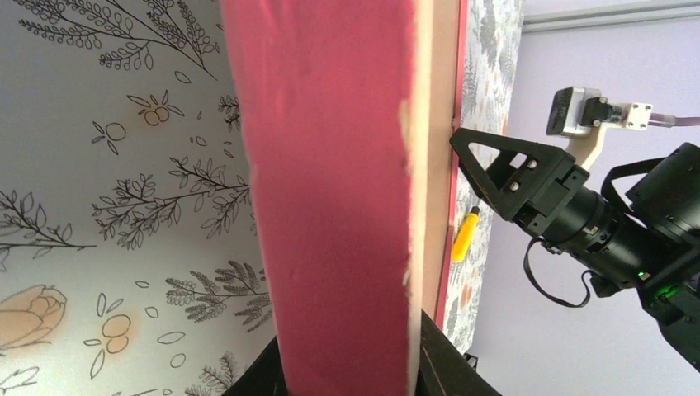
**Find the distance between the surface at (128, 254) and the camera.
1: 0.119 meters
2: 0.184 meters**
1

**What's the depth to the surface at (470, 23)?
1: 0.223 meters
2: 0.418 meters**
2

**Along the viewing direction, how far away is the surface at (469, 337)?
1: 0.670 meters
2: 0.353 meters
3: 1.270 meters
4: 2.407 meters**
1

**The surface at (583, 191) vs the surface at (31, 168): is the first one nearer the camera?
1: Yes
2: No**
2

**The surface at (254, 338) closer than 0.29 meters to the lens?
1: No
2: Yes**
2

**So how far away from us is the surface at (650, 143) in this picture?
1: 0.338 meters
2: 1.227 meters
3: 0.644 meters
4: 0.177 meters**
3

